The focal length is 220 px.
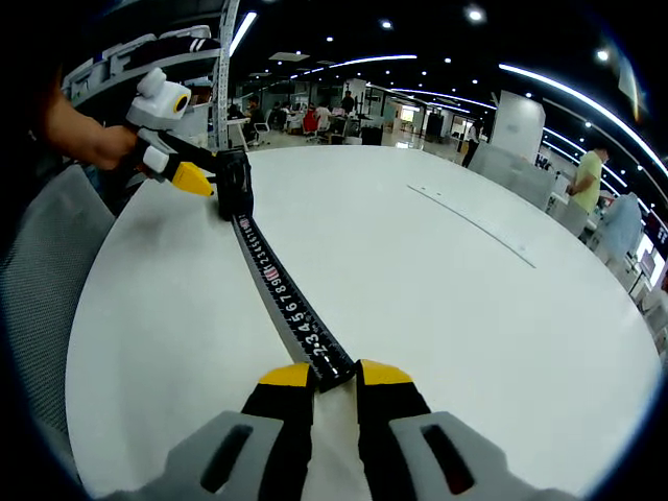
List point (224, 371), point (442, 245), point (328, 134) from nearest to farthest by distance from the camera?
point (224, 371) → point (442, 245) → point (328, 134)

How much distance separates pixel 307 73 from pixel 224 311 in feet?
22.42

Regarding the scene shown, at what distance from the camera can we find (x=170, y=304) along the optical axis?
0.15 m

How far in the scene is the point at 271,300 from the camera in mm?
159

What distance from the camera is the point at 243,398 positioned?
0.10 metres

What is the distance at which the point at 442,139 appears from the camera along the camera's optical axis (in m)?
4.93

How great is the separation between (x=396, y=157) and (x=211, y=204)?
2.007ft

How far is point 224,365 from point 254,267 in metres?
0.09

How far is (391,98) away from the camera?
479.7 cm

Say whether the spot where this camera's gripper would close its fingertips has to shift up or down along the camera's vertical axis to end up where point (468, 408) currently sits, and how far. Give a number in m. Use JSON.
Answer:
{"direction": "down", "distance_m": 0.041}

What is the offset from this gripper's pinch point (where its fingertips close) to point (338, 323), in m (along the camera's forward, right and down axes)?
(0.034, -0.003, -0.013)

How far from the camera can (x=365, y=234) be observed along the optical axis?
0.850ft

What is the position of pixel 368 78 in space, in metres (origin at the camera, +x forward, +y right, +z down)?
(4.748, 0.896, -5.127)

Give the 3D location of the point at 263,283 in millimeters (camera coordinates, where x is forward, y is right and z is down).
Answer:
(171, -60, 21)

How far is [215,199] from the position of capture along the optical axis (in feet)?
1.01

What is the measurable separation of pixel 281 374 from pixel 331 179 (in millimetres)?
384

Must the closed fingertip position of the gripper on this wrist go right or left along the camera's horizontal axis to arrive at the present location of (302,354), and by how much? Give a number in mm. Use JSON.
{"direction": "left", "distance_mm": 26}

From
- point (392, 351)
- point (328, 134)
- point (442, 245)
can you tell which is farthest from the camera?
point (328, 134)

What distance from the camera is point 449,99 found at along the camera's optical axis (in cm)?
442.2

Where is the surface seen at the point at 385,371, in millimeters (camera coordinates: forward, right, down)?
(93, 23, 54)

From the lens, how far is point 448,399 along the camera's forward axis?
0.11 m

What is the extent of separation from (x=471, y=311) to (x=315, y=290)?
14.5cm

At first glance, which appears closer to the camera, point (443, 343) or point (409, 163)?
point (443, 343)

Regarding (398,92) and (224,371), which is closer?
(224,371)

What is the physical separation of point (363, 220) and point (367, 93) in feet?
20.74

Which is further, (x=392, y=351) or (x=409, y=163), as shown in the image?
(x=409, y=163)

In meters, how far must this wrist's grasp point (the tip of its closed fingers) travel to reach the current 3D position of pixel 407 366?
0.05
